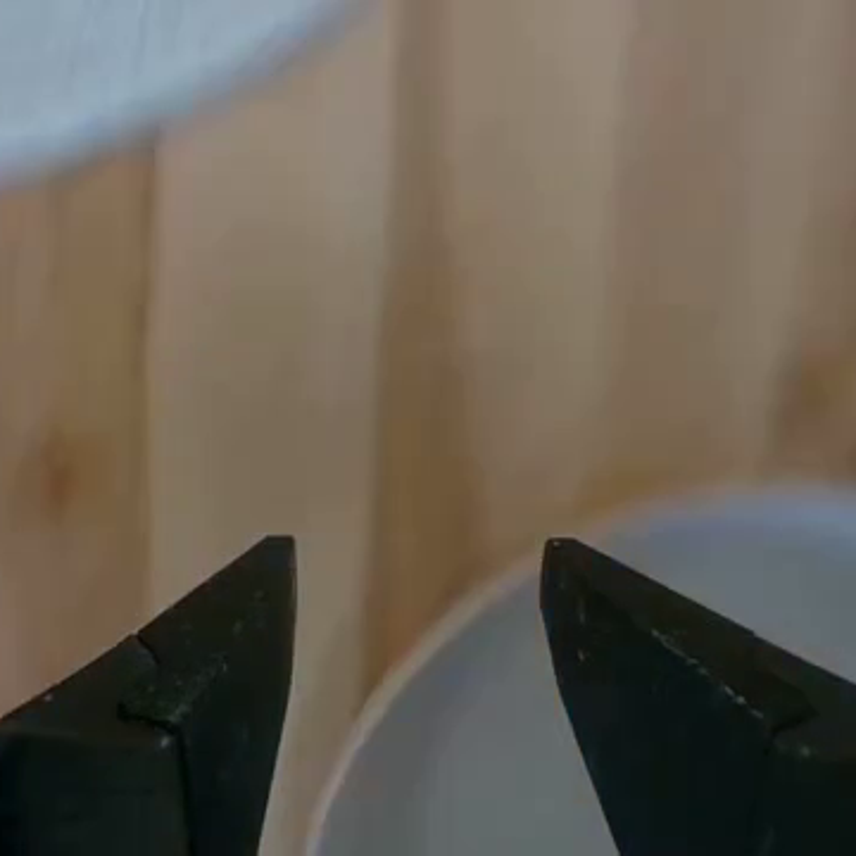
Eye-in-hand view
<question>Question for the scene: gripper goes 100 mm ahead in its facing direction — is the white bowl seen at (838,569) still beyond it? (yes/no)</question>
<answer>No</answer>
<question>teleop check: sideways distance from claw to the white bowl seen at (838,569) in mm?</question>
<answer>Right by 105 mm</answer>
